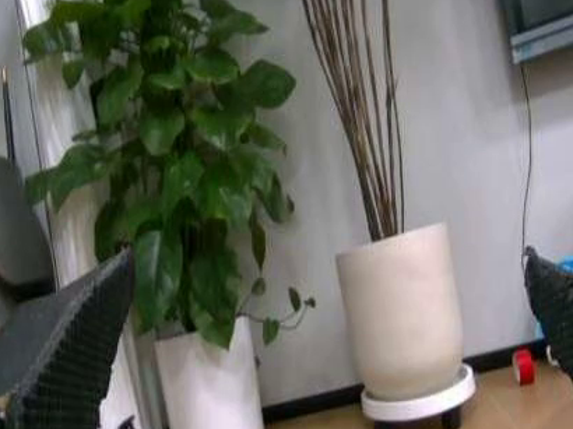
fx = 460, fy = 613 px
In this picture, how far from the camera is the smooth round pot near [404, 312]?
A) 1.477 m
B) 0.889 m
A) 1.477 m
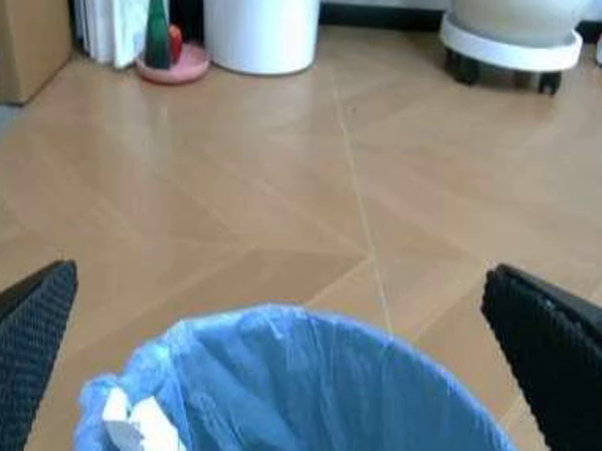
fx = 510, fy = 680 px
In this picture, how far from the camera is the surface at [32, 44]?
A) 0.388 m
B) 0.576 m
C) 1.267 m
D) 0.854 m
C) 1.267 m
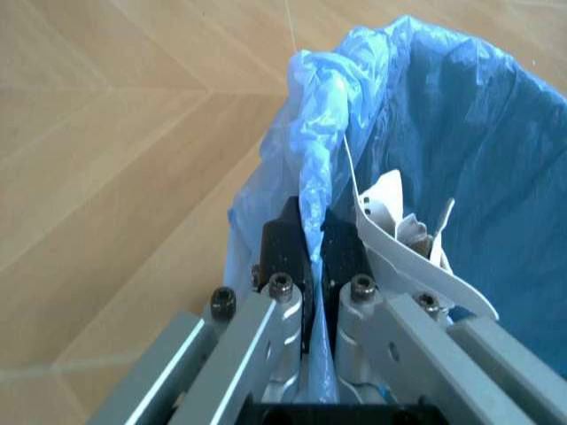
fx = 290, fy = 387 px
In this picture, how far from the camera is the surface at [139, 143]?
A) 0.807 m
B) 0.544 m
B) 0.544 m
